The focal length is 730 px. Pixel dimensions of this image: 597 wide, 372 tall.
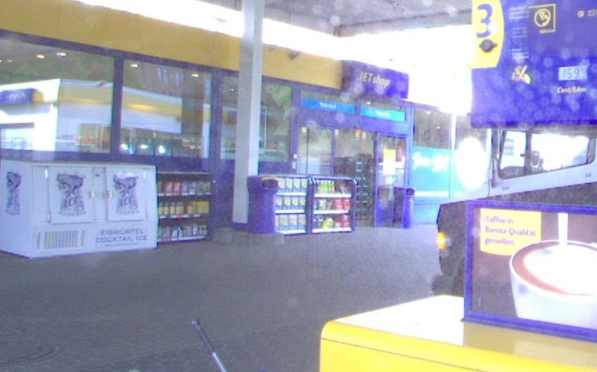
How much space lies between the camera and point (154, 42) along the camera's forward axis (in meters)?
12.4

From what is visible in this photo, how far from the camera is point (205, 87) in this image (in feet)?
54.5

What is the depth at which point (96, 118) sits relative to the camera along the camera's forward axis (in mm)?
17305

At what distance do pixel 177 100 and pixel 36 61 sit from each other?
5132 millimetres

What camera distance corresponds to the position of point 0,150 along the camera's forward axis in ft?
36.1

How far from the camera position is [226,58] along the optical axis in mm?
13369

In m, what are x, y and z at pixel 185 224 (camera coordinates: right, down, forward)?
(-1.76, 0.59, 12.60)

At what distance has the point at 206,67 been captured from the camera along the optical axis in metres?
13.2

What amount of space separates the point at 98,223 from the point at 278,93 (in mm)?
6781

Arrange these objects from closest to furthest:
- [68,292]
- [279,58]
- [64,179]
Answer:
[68,292] < [64,179] < [279,58]

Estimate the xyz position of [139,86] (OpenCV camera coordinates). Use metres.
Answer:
(-3.41, -2.16, 17.23)

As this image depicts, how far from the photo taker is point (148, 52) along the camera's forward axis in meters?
12.3

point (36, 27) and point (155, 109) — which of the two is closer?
point (36, 27)

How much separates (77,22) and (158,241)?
3300 millimetres

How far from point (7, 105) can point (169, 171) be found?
239cm

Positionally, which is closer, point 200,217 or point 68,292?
point 68,292

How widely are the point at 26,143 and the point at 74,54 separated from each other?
5.46 feet

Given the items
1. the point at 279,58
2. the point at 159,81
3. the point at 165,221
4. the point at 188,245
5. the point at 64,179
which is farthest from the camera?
the point at 159,81

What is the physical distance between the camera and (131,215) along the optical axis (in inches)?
443

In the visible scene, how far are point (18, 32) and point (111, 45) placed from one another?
130 cm

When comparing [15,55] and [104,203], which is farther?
[15,55]

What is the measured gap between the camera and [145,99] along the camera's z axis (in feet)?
60.3

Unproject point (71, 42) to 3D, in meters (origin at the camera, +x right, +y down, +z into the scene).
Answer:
(-3.21, -2.04, 11.55)
